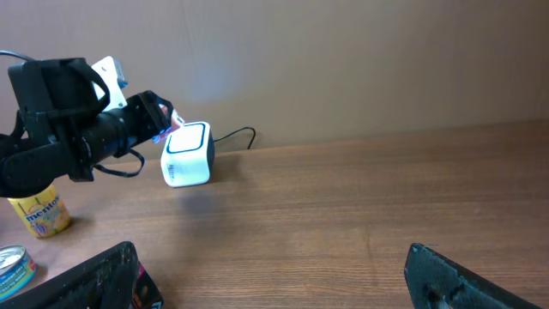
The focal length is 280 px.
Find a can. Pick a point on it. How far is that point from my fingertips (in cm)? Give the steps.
Where the fingertips would meet: at (271, 256), depth ≈ 9.5 cm
Can: at (18, 266), depth ≈ 35.4 cm
Ahead = object depth − fingertip depth = 35.4 − 9.5 = 25.9 cm
Right of the fingertips ≈ -32.5 cm
Down from the fingertips ≈ 11.0 cm
Total distance = √(ahead² + right² + down²) = √(25.9² + (-32.5)² + 11.0²) = 43.0 cm
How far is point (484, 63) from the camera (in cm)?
54.0
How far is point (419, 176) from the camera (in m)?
0.452
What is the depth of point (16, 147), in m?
0.270
